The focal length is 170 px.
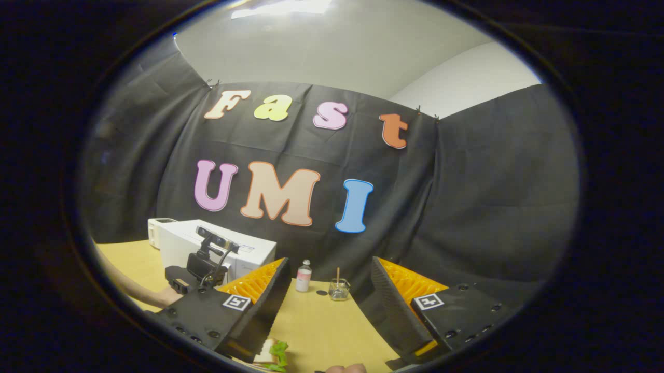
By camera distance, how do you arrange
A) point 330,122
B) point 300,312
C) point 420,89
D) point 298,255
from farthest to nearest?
point 420,89 > point 330,122 > point 298,255 > point 300,312

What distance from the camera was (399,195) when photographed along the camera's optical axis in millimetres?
869

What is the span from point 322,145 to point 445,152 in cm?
74.9

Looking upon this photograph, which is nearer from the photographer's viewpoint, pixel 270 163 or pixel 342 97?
pixel 270 163

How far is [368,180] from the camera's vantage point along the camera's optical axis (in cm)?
86.8

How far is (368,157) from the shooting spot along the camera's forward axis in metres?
0.875

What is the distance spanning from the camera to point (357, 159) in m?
0.868

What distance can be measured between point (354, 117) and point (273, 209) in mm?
745

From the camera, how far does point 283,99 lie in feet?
2.834

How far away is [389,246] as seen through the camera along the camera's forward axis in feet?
2.862

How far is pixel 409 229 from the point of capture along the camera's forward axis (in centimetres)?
86.3

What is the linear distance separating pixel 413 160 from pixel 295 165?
673mm

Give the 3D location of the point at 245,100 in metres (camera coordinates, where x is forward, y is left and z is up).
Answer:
(0.824, 0.573, 0.671)

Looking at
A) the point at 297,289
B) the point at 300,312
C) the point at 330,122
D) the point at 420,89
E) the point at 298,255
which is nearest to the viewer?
the point at 300,312

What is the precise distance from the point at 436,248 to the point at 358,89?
212.9 centimetres

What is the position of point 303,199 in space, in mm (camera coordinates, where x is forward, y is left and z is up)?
(811, 148, -53)

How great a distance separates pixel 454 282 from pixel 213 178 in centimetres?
138.8

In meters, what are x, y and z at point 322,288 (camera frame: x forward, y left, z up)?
(0.702, 0.054, -0.565)

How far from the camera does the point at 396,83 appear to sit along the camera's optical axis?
1521 millimetres

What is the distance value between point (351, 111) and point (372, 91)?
1.330 metres

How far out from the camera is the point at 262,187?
786 millimetres

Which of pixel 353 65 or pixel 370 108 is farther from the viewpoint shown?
pixel 353 65

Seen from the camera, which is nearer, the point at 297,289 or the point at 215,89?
the point at 297,289
